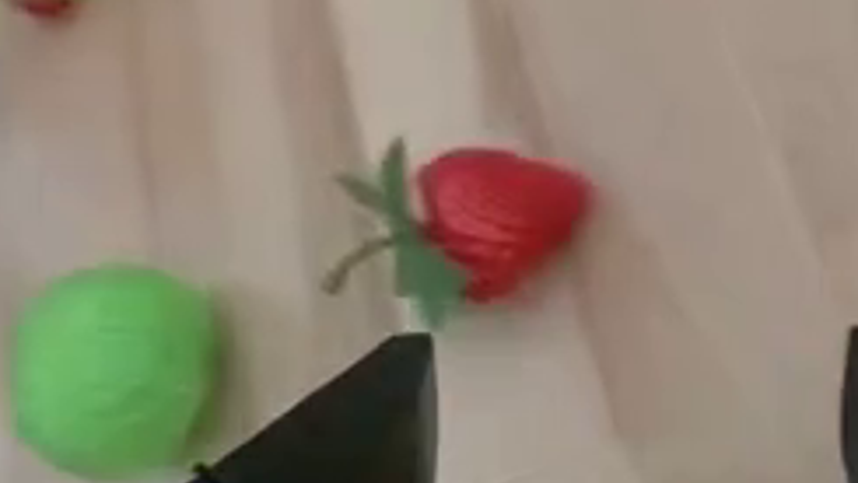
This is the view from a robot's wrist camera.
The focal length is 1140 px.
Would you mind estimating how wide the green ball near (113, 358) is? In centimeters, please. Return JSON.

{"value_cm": 4}

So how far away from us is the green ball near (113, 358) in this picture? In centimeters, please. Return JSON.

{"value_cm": 25}

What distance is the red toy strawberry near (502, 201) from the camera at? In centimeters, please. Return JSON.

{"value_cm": 22}

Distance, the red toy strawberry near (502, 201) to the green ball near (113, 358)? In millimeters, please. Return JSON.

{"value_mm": 98}

